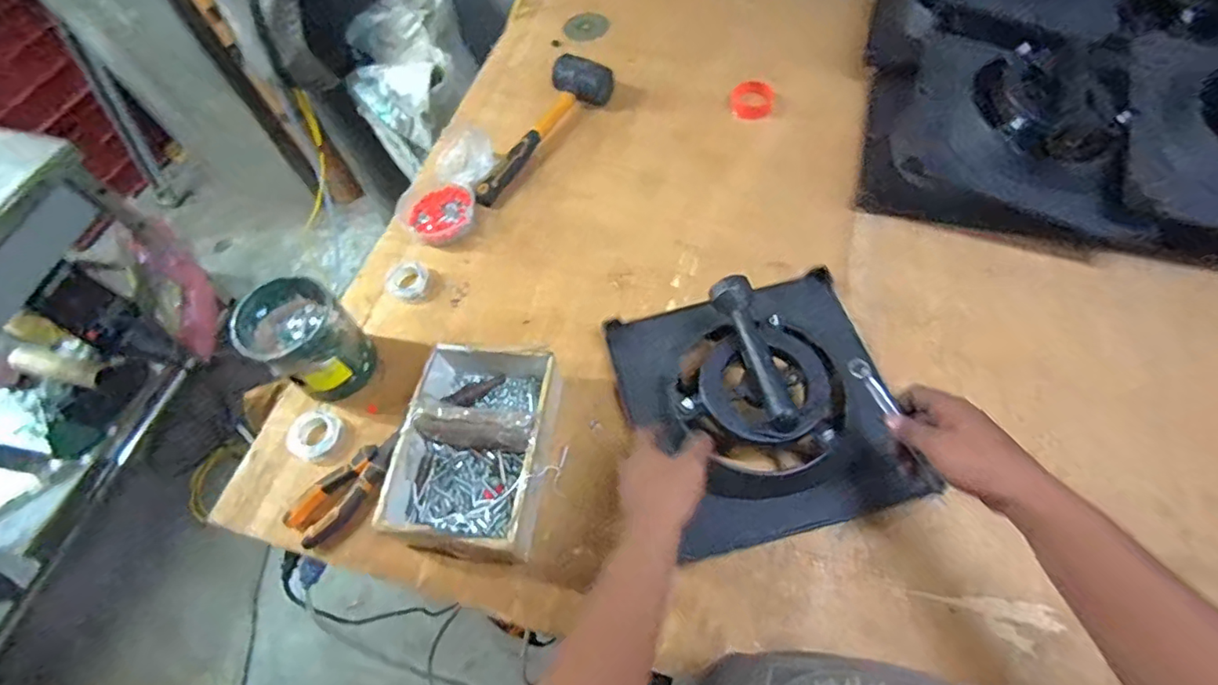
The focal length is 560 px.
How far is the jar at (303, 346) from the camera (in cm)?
68.9
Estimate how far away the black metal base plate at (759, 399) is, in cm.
61.7
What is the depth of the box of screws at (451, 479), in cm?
62.7
